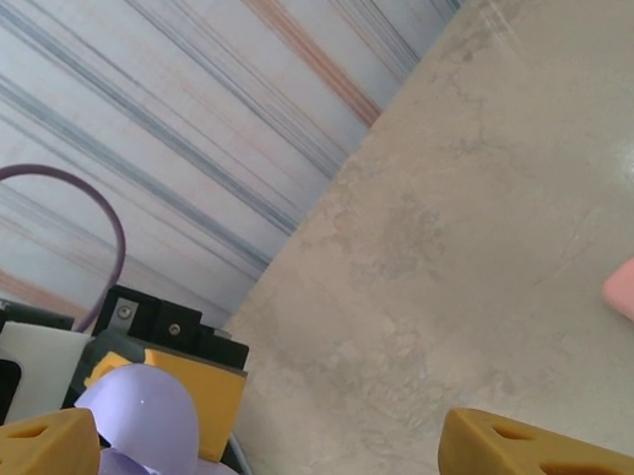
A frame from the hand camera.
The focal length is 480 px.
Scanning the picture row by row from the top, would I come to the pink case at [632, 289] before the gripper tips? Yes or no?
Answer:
Yes.
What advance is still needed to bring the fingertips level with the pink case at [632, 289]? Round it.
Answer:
23 cm from the fingertips.
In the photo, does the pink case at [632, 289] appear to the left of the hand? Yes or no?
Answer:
No
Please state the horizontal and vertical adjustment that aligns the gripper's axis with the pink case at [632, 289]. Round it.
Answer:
You'd move 26 cm right and 10 cm down.
